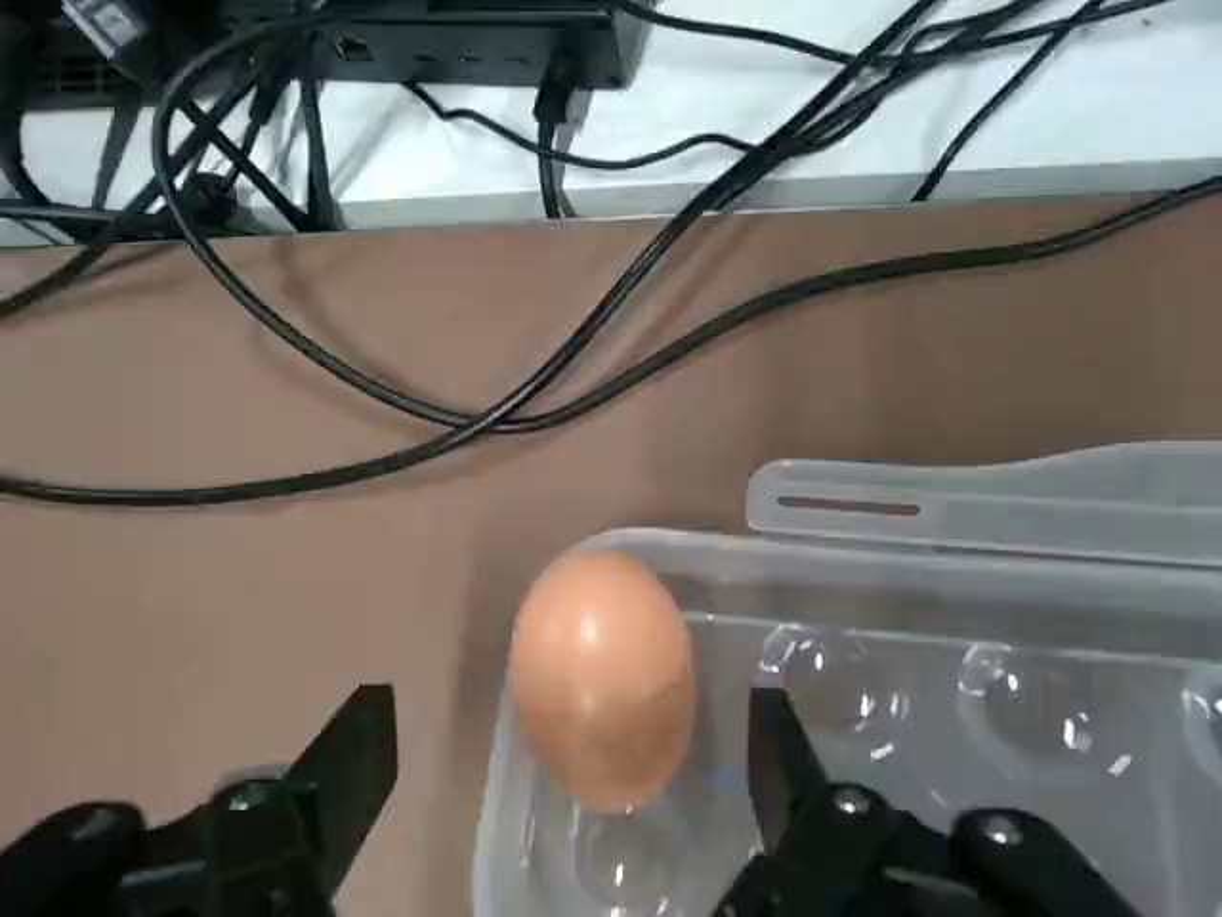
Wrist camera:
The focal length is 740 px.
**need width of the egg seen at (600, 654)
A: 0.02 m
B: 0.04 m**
B

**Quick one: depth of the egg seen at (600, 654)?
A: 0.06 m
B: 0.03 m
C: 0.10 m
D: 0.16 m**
D

